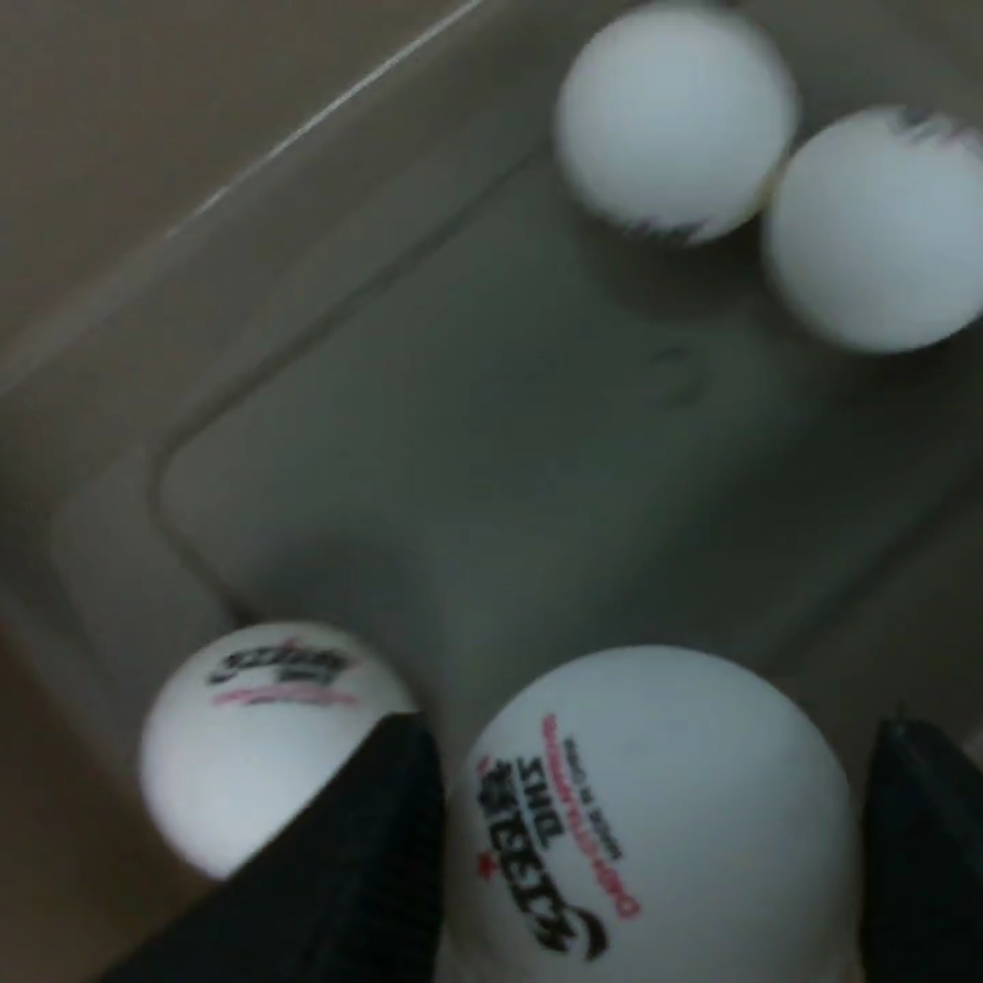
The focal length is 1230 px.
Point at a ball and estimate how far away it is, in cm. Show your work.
Location: (892, 227)
Edges: (843, 347), (945, 116)
Size in pixels = sqrt((945 - 843)**2 + (347 - 116)**2) = 253 px
Physical size ~ 4.0 cm
Distance = focal length * physical size / size in pixels = 1230 * 4.0 / 253 = 19.4 cm
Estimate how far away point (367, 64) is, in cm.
24.5
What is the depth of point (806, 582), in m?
0.218
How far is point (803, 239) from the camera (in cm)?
20.3
